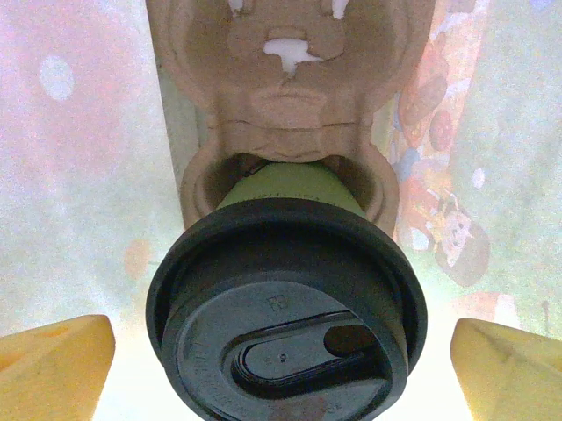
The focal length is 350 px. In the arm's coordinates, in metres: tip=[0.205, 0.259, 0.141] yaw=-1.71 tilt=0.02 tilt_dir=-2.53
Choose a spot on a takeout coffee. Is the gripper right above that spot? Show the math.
Takeout coffee: at (285, 307)
Going straight down, the gripper lands at: (284, 333)
Gap right in the image ≈ 0.001 m
Gap up in the image ≈ 0.010 m
Image right, in the arm's axes = (cos(yaw), sin(yaw)) = (cos(-1.71), sin(-1.71)) = (-0.139, -0.990)
Image up, in the arm's axes = (-sin(yaw), cos(yaw)) = (0.990, -0.139)
Move = gap right × image right + gap up × image up = 0.001 × (-0.139, -0.990) + 0.010 × (0.990, -0.139) = (0.010, -0.002) m
Goal = tip + move = (0.205, 0.259) + (0.010, -0.002) = (0.215, 0.257) m
Length of the move = √(0.010² + (-0.002)²) = 0.010 m
Lined up (within 0.02 m)? 0.010 < 0.02, so yes
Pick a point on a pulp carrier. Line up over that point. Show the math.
Pulp carrier: at (290, 61)
Going straight down, the gripper lands at: (284, 333)
Gap right in the image ≈ 0.005 m
Gap up in the image ≈ 0.059 m
Image right, in the arm's axes = (cos(yaw), sin(yaw)) = (cos(-1.71), sin(-1.71)) = (-0.139, -0.990)
Image up, in the arm's axes = (-sin(yaw), cos(yaw)) = (0.990, -0.139)
Move = gap right × image right + gap up × image up = 0.005 × (-0.139, -0.990) + 0.059 × (0.990, -0.139) = (0.058, -0.013) m
Goal = tip + move = (0.205, 0.259) + (0.058, -0.013) = (0.263, 0.246) m
Length of the move = √(0.058² + (-0.013)²) = 0.059 m
Lined up before moving (within 0.02 m)? 0.059 ≥ 0.02, so no
